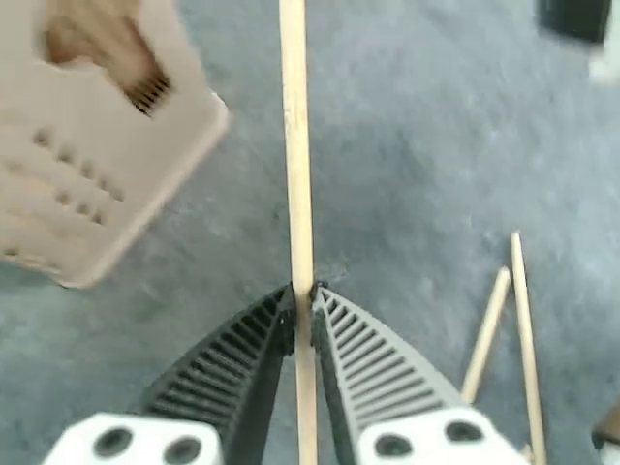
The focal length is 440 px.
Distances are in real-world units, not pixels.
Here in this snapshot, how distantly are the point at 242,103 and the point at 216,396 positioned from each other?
0.731ft

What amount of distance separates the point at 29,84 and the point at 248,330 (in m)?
0.11

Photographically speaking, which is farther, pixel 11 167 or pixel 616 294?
pixel 616 294

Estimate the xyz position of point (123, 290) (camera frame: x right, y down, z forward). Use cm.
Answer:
(-10.5, 3.3, 24.8)

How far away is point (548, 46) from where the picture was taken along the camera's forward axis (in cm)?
27.2

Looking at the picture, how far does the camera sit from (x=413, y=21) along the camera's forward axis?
0.29 meters

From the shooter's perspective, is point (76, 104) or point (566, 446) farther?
point (566, 446)

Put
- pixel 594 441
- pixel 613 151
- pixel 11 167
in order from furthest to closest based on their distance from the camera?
pixel 613 151, pixel 594 441, pixel 11 167

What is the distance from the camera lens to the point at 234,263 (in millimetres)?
248

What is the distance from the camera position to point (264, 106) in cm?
27.7

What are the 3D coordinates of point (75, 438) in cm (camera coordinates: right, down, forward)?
(-3.9, 3.5, 7.3)

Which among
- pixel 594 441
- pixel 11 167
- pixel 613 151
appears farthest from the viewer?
pixel 613 151

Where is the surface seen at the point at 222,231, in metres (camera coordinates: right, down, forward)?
(-0.051, 0.000, 0.255)

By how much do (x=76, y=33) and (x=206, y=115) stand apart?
9.8 centimetres

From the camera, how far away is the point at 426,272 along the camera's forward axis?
240mm

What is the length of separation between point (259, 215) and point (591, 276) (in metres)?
0.18

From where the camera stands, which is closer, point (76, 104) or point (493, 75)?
point (76, 104)

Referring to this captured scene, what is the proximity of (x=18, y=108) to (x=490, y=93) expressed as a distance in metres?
0.24

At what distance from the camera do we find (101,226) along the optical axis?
22.4 centimetres

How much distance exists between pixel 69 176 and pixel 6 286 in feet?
0.37

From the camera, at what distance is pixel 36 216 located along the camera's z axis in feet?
0.60

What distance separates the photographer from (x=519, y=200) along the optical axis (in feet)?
0.82

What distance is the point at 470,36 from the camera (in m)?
0.28
